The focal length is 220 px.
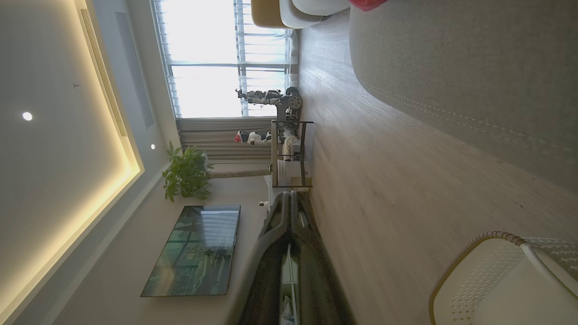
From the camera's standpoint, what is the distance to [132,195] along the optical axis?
3.27 meters

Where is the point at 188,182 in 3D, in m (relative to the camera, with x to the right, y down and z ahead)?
(-1.434, 0.302, 3.230)

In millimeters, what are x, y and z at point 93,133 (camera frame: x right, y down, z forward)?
(-2532, -364, 2877)

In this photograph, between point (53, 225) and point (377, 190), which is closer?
point (377, 190)

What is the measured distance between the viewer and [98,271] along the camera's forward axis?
7.505 feet

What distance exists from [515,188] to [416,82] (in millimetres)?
343

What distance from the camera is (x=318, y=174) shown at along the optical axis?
2.31 m

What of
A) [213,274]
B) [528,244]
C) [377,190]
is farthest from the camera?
[213,274]

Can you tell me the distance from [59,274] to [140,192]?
1.46 m

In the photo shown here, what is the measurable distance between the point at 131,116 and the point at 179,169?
118.2 centimetres

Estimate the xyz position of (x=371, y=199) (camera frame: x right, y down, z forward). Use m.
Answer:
(0.407, 0.185, 1.089)

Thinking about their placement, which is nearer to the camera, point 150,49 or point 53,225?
point 53,225

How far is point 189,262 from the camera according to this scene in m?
2.20

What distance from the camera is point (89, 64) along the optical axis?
2.84 metres

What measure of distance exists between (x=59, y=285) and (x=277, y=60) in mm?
3904

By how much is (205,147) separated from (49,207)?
2.18 meters

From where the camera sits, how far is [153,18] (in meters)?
3.36

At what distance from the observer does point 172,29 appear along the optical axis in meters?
3.49

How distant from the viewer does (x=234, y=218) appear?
270.8cm

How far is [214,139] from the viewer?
3989 mm

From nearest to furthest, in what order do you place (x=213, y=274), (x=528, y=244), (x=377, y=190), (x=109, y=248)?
(x=528, y=244)
(x=377, y=190)
(x=213, y=274)
(x=109, y=248)

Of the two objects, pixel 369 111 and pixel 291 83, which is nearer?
pixel 369 111

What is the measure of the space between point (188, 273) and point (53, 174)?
72.37 inches
